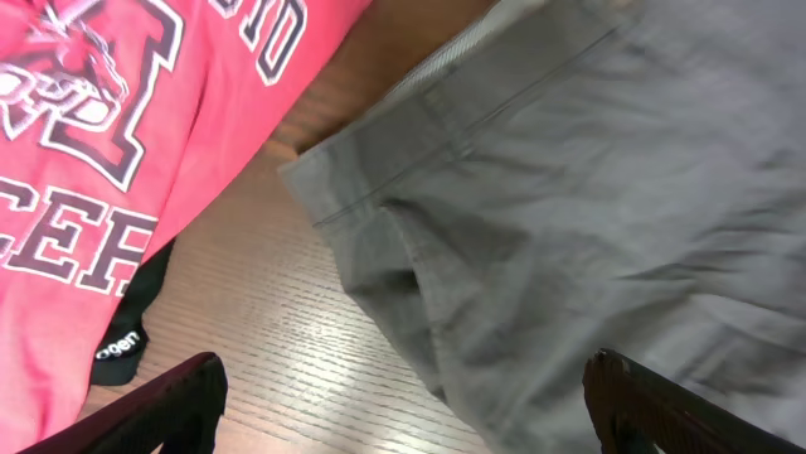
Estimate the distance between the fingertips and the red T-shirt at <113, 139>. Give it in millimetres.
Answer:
roughly 230 millimetres
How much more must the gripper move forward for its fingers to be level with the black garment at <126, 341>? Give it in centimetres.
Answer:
It's 12.3 centimetres.
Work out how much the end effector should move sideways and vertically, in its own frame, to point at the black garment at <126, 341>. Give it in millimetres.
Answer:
Move the gripper 172 millimetres left and 100 millimetres down.
